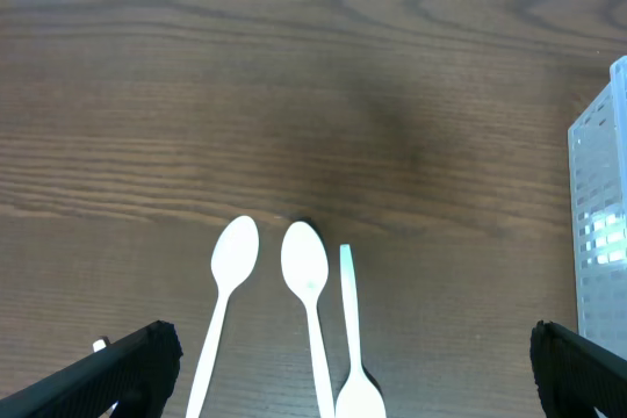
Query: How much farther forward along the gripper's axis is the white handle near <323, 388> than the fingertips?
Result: approx. 5.2 inches
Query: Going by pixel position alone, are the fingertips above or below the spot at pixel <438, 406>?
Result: above
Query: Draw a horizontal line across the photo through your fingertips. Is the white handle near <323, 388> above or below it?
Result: below
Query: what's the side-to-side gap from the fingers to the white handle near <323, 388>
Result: 0.8 inches to the left
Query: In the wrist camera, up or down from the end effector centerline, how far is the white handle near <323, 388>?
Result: 7.2 inches down
